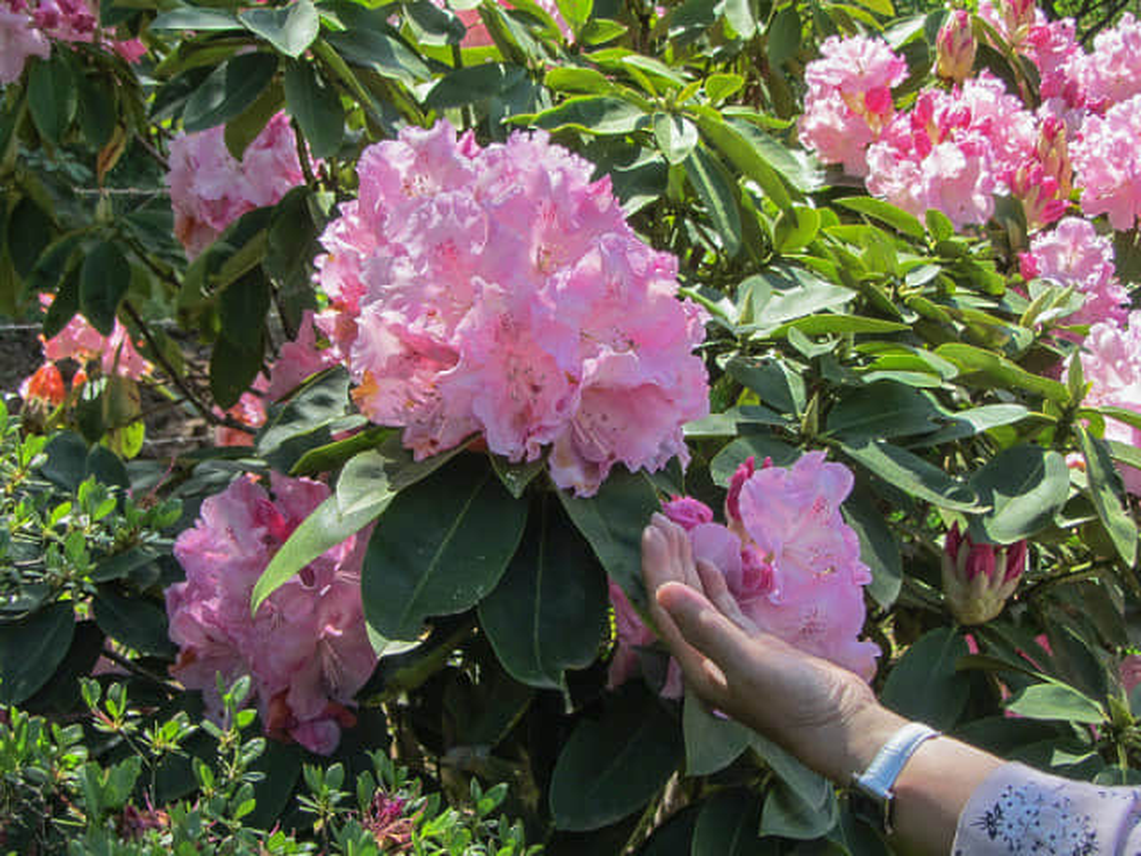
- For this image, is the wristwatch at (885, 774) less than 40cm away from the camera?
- No.
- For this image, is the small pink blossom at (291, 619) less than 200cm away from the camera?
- Yes.
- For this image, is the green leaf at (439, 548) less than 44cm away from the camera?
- No.
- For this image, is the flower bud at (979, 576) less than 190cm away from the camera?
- Yes.
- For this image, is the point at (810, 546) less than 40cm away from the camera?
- No.
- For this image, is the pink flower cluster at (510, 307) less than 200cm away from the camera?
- Yes.
